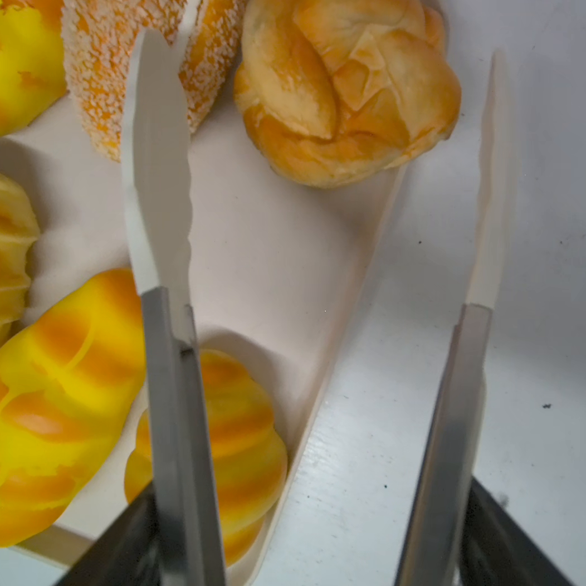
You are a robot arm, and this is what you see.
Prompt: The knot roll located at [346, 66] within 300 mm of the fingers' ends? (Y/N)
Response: Y

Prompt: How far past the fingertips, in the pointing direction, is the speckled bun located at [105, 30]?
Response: Around 94 mm forward.

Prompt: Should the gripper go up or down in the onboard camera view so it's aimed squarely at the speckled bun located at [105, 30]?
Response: Go up.

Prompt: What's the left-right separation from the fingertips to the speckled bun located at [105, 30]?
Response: 74 mm to the left, more or less.

